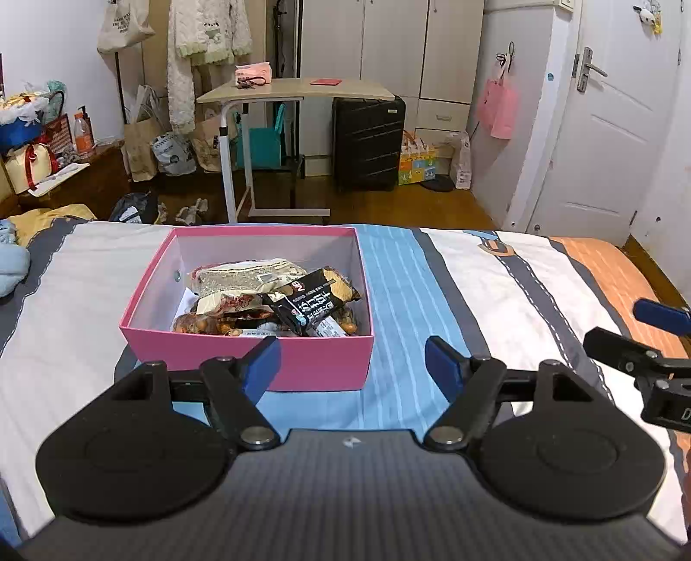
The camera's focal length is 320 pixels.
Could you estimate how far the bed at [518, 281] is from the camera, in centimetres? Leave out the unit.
54.8
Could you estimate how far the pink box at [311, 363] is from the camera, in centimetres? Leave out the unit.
33.3
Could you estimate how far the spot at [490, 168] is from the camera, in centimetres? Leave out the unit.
158.5
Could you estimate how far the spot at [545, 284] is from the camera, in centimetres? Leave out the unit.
54.1
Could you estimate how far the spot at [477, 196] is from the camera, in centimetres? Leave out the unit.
177.3
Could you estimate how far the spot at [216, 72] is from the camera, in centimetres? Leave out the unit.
135.3
